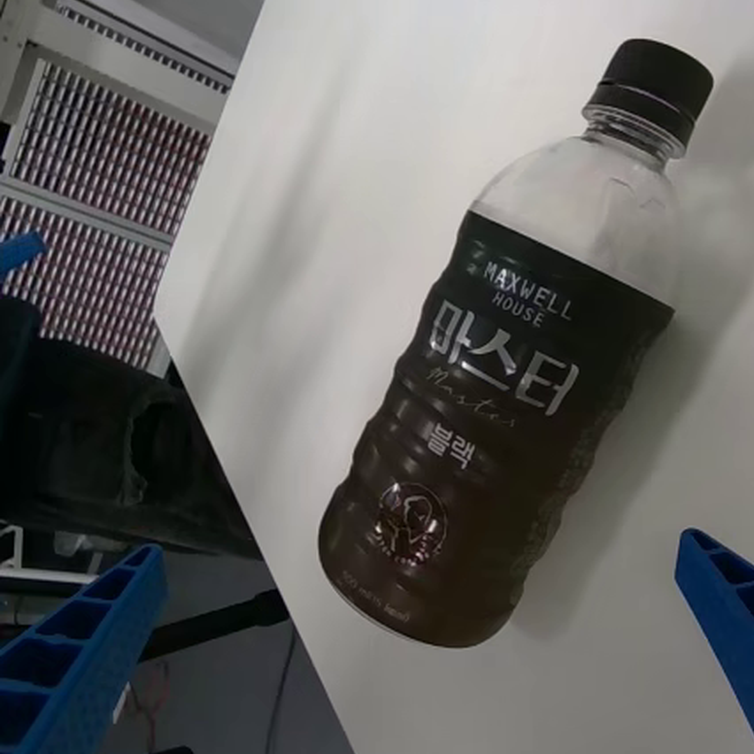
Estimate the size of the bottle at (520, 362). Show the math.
Real size ≈ 18.2 cm
Edge pixels: (388, 628), (677, 50)
Size in the image = √((677 − 388)² + (628 − 50)²) = 646 px
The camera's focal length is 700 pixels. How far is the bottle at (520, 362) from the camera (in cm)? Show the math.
Depth = focal length × real size / size in the image = 700 × 18.2 / 646 = 19.7 cm
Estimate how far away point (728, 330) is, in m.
0.203
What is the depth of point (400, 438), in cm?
20.5
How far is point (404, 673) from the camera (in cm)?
28.1
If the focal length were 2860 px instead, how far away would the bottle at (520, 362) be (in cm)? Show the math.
Depth = focal length × real size / size in the image = 2860 × 18.2 / 646 = 80.6 cm
